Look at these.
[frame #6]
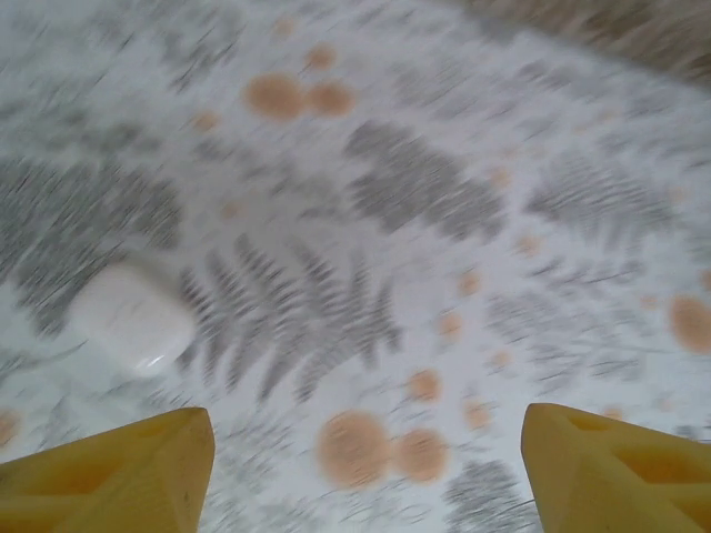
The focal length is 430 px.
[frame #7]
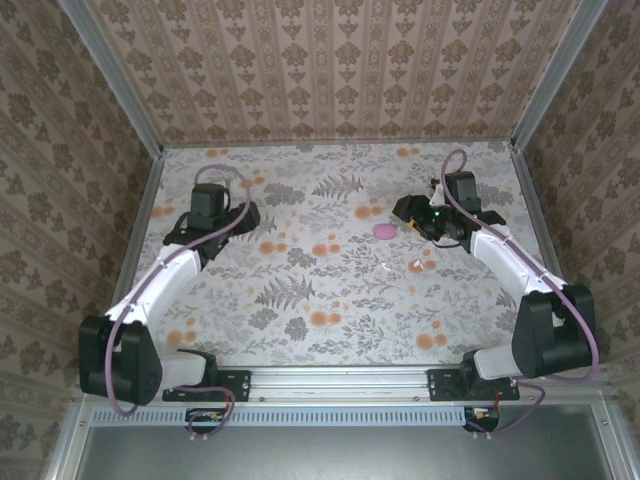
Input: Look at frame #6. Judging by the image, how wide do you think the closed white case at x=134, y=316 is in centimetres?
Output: 4.1 centimetres
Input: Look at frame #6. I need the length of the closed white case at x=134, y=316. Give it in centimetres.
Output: 5.8 centimetres
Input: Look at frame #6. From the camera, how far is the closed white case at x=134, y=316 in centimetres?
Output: 21.5 centimetres
